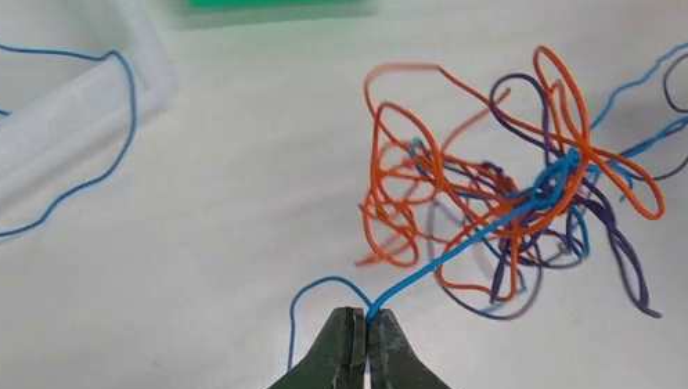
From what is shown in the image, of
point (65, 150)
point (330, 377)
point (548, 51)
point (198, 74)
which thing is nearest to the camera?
point (330, 377)

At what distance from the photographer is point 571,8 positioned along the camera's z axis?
420 millimetres

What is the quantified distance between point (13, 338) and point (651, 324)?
1.154ft

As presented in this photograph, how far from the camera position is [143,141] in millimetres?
319

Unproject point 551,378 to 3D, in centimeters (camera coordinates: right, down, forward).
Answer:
(11.9, 10.5, 33.0)

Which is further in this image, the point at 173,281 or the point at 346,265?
the point at 346,265

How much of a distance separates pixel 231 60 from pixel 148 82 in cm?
6.5

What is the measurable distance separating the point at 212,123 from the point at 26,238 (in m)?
0.107

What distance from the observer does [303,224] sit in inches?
12.78

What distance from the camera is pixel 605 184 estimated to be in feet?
1.253

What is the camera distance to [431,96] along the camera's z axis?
0.369 meters

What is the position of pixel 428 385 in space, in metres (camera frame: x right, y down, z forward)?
(0.013, 0.030, 0.091)

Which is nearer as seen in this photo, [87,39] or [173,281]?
[173,281]

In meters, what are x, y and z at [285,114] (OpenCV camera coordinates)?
(-0.032, -0.044, 0.343)

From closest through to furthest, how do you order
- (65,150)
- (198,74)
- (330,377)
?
(330,377), (65,150), (198,74)

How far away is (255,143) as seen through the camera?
0.333 meters

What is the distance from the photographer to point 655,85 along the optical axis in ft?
1.370

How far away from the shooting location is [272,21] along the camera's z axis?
1.179 ft

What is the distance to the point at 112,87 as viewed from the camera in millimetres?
282

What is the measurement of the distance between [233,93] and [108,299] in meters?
0.128

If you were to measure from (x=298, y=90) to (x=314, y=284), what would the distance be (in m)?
0.112

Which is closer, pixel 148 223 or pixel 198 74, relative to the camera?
pixel 148 223

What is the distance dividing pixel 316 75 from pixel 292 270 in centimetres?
11.6
